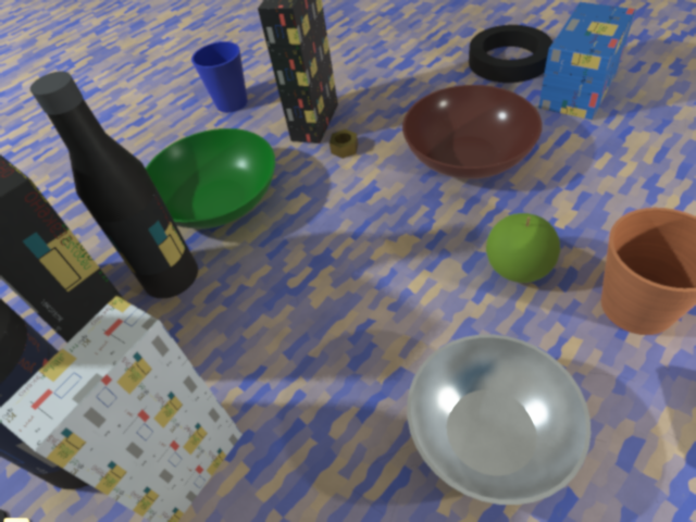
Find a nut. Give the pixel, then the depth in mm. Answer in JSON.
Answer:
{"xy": [344, 144], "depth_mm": 638}

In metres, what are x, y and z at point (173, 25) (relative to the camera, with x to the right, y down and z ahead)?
(-0.312, -0.421, 0.938)

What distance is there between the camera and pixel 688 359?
0.43 meters

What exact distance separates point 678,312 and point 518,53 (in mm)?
476

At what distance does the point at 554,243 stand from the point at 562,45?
0.912 ft

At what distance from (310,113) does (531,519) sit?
0.48 meters

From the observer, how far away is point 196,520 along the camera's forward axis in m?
0.40

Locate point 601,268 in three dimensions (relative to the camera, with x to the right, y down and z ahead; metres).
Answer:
(0.242, 0.007, 0.499)

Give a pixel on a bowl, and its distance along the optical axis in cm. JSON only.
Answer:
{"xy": [498, 419], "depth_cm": 41.5}

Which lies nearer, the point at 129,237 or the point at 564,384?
the point at 564,384

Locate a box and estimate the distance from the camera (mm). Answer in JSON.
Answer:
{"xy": [585, 59], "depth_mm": 588}

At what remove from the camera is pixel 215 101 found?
730 mm

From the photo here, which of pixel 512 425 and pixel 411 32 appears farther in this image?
pixel 411 32

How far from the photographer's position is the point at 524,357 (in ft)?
1.37

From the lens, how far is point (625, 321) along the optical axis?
17.48 inches

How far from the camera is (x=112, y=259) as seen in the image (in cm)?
58.5

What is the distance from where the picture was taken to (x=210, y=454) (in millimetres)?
404

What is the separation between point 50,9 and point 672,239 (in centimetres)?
116.8

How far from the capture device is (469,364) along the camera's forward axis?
431 mm

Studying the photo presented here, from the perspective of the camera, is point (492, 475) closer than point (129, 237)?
Yes
